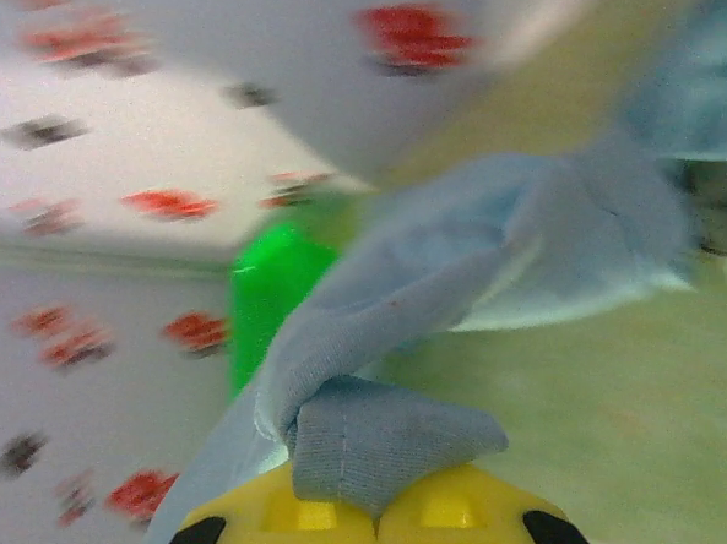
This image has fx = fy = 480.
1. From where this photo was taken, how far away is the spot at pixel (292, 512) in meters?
0.07
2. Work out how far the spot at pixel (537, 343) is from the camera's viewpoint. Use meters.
0.44
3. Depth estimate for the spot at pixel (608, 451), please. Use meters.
0.37
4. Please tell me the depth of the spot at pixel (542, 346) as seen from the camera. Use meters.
0.43
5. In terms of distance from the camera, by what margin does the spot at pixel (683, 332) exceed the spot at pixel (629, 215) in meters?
0.05
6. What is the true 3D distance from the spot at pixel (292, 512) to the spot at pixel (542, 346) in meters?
0.40
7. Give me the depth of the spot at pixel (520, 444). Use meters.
0.44
